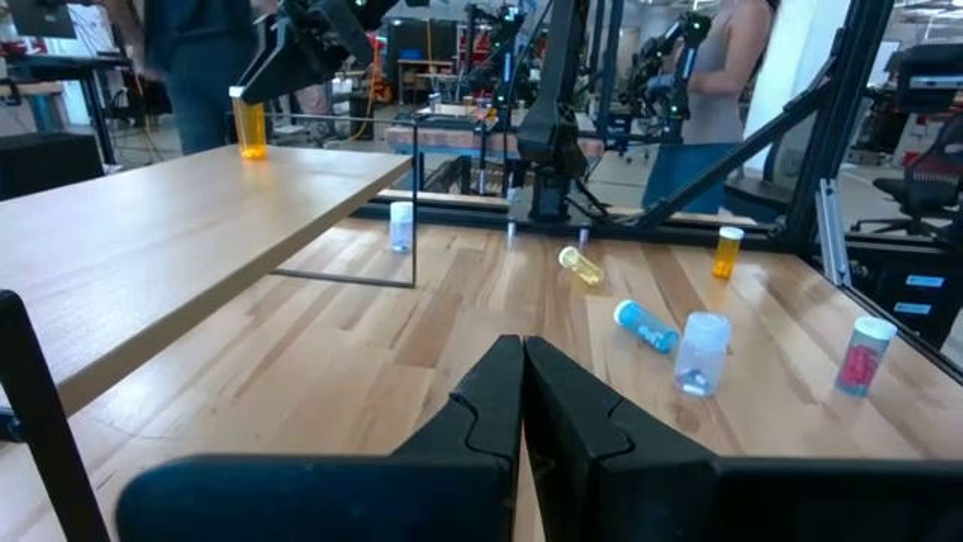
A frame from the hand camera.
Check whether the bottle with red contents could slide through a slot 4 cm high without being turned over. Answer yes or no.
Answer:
No
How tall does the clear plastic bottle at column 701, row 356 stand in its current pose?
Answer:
Roughly 6.4 cm
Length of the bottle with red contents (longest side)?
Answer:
Roughly 6.4 cm
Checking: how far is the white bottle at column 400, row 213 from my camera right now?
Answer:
Roughly 64.8 cm
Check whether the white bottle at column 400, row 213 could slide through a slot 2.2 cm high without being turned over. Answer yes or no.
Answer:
No
